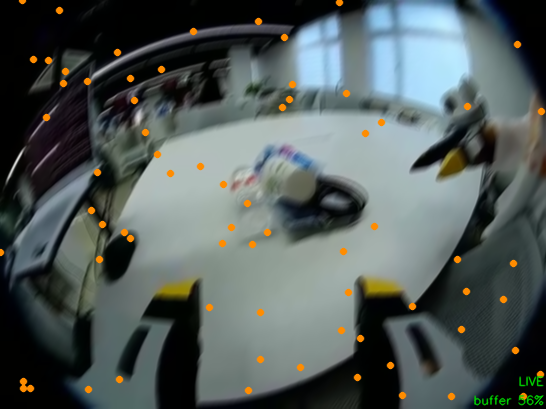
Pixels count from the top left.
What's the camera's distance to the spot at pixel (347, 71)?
97.7 inches

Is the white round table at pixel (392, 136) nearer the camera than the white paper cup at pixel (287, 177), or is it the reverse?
the white paper cup

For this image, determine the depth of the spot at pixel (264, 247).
10.0 inches

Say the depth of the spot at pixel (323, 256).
9.2 inches

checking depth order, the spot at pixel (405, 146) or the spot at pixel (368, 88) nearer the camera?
the spot at pixel (405, 146)

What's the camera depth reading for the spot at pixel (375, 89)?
85.4 inches

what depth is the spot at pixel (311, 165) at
13.2 inches

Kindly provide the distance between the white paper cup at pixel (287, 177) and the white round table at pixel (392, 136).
30.8 inches

